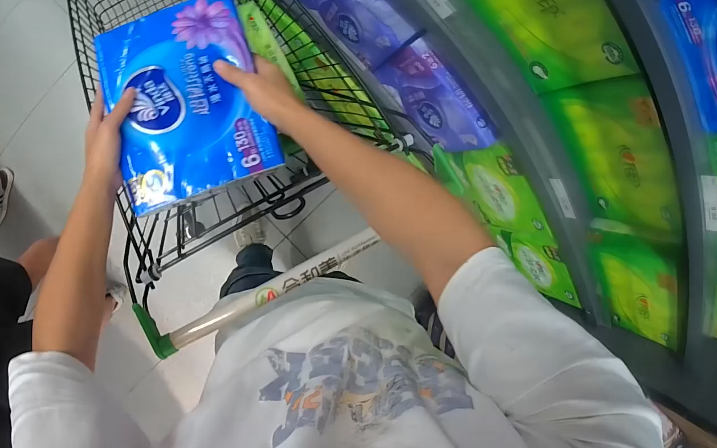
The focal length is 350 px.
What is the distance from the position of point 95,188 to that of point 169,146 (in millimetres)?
105

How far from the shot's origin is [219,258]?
1235 millimetres

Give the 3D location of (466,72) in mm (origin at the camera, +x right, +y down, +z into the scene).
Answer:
(214, -287, 605)

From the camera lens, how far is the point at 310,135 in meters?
0.361

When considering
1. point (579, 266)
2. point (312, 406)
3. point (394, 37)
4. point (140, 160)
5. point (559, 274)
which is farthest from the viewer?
point (559, 274)

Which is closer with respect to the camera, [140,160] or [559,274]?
[140,160]

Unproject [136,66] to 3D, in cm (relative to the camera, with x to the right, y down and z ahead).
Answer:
(-26.6, -20.6, 34.3)

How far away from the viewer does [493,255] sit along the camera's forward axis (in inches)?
10.37

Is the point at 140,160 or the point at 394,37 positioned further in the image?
the point at 394,37

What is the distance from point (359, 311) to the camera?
38.4 centimetres

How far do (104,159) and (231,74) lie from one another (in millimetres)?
179

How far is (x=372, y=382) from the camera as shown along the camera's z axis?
0.957ft

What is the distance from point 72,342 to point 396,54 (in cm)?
73.3

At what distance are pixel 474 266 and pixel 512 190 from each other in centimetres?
58.4

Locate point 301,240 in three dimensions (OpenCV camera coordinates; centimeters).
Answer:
(-22.1, 6.5, 135.2)

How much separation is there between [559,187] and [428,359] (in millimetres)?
501

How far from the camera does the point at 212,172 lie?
1.261 ft

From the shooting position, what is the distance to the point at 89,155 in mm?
309

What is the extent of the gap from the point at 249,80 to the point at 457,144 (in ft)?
1.822

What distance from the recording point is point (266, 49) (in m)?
0.601

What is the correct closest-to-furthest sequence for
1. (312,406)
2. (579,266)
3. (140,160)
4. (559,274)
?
1. (312,406)
2. (140,160)
3. (579,266)
4. (559,274)

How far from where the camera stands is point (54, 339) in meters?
0.220

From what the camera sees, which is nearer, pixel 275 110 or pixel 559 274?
pixel 275 110
